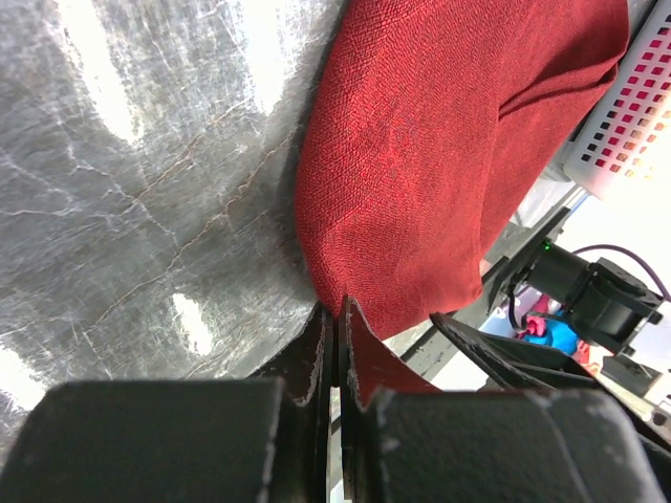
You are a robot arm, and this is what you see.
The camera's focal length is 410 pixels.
[request] Camera distance of the spot at pixel column 547, row 214? A rough figure will do.
[reply] 51cm
[request] Is the spot at pixel column 461, row 140 nearer to the point the photo was taken from than the spot at pixel column 65, row 165? Yes or no?
[reply] no
[request] Identify the one closer to the camera: the spot at pixel column 72, row 41 or the spot at pixel column 102, row 487.
[reply] the spot at pixel column 102, row 487
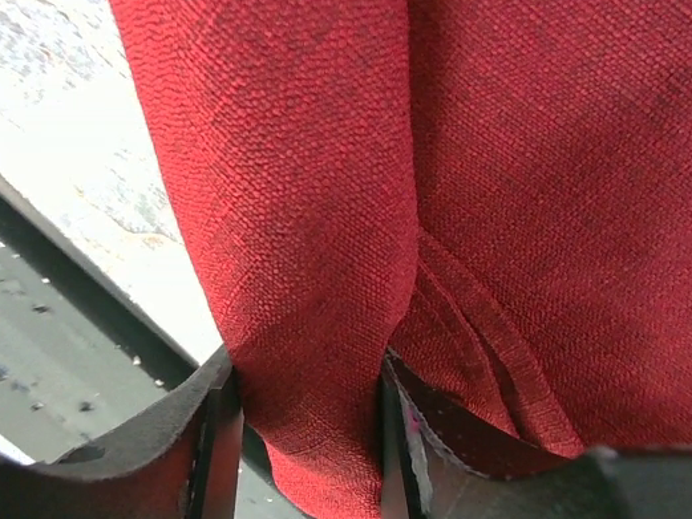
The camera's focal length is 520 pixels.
[request] Camera distance of the spot at pixel column 597, row 372? A rough figure will do.
[reply] 13cm
[request] Is the spot at pixel column 442, row 462 nearer to the point the photo was taken from than the spot at pixel column 616, row 214? Yes or no?
[reply] yes
[request] Identify the one closer to the camera: the spot at pixel column 101, row 145 or the spot at pixel column 164, row 174.
[reply] the spot at pixel column 164, row 174
